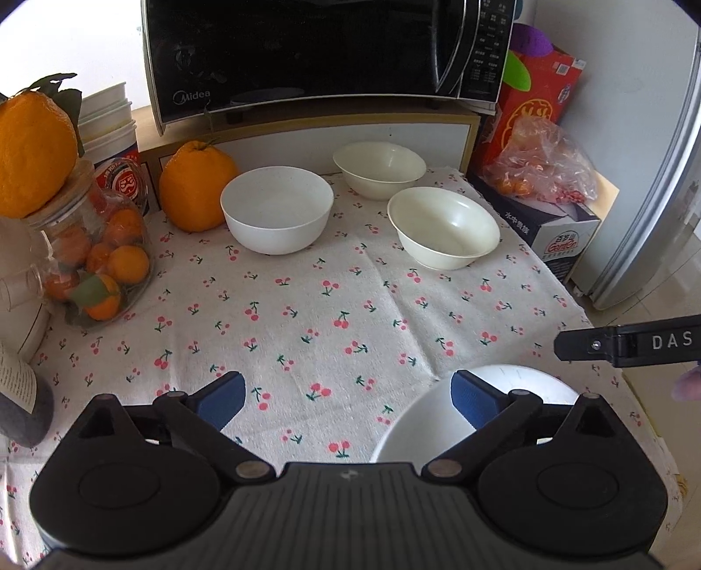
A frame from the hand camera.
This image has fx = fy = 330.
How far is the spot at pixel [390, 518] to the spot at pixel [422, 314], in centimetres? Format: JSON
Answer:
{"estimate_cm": 24.3}
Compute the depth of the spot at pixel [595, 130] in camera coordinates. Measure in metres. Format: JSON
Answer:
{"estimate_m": 0.530}
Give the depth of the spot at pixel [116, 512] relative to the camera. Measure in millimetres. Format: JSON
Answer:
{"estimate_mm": 38}
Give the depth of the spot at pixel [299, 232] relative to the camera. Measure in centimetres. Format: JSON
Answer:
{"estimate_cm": 28.2}
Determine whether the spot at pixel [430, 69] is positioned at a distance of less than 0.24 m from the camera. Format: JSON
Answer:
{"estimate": false}
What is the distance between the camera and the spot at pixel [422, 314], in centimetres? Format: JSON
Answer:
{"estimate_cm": 28.1}
